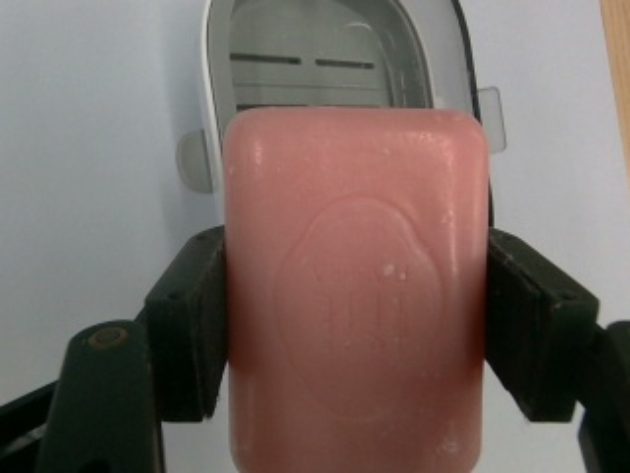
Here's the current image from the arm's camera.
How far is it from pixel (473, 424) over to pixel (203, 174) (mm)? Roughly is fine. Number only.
132

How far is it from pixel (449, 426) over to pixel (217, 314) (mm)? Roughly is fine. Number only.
49

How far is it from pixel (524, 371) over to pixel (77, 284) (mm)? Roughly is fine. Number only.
153

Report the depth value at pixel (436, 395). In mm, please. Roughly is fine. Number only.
81

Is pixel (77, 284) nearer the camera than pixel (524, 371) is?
no

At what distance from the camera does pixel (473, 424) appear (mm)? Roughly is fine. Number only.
83

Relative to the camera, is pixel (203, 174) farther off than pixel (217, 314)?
yes

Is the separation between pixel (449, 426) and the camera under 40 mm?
no

